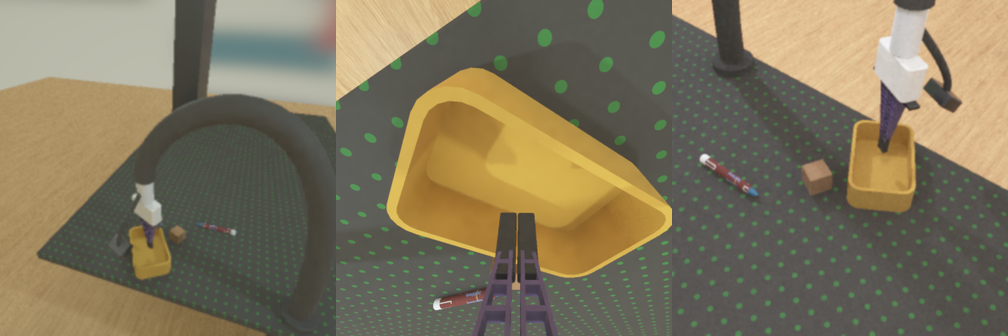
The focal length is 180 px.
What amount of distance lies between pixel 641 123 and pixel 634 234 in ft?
0.264

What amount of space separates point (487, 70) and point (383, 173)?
122 mm

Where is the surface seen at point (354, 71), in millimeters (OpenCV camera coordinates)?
(-565, -370, 767)

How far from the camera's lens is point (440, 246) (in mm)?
226

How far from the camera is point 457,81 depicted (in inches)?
3.10

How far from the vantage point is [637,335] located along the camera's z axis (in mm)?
429

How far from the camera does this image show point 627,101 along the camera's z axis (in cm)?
11.0

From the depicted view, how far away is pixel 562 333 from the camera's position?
435 mm

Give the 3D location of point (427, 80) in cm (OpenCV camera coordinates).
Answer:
(-4.5, -5.2, 11.5)

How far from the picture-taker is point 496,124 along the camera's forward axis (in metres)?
0.125

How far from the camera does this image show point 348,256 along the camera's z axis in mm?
251

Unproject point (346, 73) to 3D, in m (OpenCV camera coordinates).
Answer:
(-0.598, -0.364, 0.774)

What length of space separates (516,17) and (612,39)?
0.052 m

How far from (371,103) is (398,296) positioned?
337 mm

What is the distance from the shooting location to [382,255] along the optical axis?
0.245 m

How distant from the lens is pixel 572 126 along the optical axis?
0.118 meters
